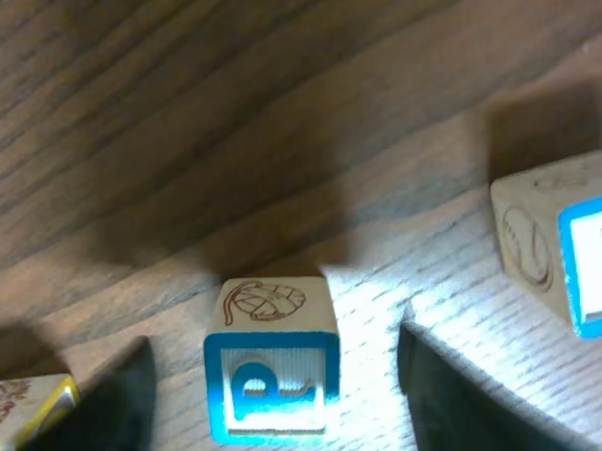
- Next target the blue-lettered cube at (270, 347): what gripper-frame move gets the fingertips there? Give it in mm.
- Right 1 millimetre; up 8 millimetres; back 1 millimetre
